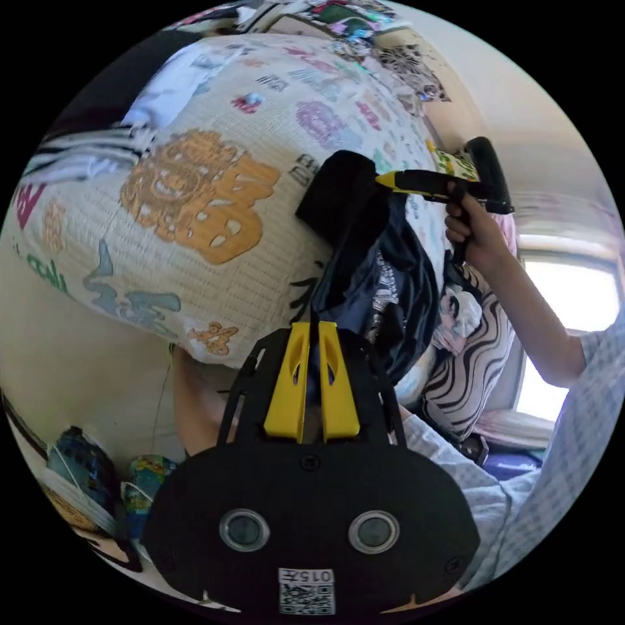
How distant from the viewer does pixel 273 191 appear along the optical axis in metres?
0.235

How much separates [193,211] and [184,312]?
4.92 inches

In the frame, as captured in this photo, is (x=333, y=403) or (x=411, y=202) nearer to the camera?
(x=333, y=403)

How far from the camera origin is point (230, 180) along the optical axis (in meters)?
0.194

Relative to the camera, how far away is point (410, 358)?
0.523 metres

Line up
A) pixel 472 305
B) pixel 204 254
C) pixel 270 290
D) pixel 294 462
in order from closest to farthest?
pixel 294 462, pixel 204 254, pixel 270 290, pixel 472 305

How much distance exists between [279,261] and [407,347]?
0.446m

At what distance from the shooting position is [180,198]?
157 millimetres

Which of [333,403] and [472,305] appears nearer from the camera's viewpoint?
[333,403]

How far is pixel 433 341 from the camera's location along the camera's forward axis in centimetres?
75.1

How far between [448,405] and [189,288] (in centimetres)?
93.4

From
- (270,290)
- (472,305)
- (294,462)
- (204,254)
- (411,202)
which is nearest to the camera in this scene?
(294,462)

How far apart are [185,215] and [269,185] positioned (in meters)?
0.132

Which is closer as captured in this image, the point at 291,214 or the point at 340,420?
the point at 340,420

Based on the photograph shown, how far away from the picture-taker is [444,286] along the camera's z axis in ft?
2.700

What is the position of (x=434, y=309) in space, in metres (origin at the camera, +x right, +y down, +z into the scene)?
(0.430, -0.036, 0.582)

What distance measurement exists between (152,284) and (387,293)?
0.443m

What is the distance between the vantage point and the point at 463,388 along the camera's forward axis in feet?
2.006

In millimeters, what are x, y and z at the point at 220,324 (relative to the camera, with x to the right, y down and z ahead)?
(-124, 7, 220)

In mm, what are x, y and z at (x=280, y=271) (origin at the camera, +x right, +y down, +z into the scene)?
(-50, -69, 257)

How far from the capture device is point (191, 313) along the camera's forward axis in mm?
194

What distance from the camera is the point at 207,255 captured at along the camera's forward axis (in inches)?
7.44

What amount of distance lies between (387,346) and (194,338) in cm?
38.3
